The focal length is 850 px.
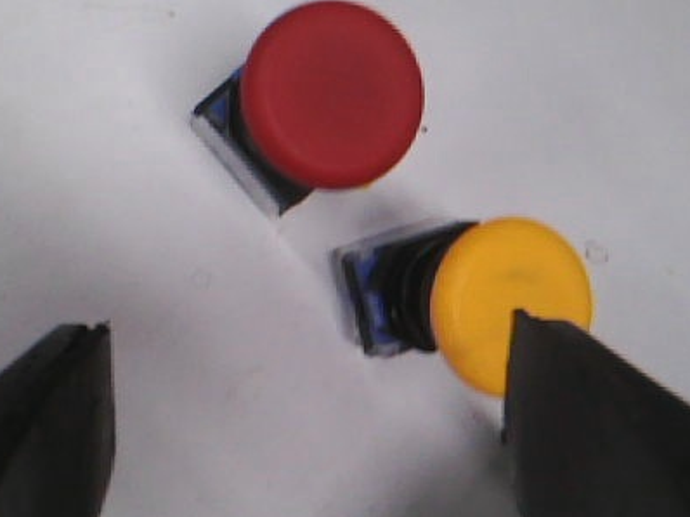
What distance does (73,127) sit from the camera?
0.746ft

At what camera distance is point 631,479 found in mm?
89

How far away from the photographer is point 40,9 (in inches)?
8.78

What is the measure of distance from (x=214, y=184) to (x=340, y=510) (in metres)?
0.10

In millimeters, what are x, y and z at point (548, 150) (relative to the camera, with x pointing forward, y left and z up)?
(275, -66, 35)

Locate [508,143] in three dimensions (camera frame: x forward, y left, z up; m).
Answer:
(0.271, -0.052, 0.037)

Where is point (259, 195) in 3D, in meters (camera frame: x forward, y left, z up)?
(0.230, 0.023, 0.017)

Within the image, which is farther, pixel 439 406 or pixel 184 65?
pixel 439 406

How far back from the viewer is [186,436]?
241 millimetres

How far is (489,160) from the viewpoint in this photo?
26.9cm

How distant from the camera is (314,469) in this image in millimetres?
254

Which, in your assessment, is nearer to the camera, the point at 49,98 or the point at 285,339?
the point at 49,98

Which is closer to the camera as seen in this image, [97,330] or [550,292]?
[97,330]

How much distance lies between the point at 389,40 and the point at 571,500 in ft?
0.34

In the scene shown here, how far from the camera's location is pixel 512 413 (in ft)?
0.40

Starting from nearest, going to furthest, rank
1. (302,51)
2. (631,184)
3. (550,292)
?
(302,51) < (550,292) < (631,184)

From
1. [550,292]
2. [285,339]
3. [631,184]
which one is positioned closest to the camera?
[550,292]

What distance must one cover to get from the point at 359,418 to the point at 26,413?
17.4 centimetres

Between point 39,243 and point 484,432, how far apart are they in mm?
145

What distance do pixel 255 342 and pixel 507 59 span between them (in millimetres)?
119

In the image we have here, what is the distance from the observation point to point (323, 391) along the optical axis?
0.25 metres

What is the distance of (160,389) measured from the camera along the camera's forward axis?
0.781 ft

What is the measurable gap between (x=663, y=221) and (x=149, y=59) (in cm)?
17.6
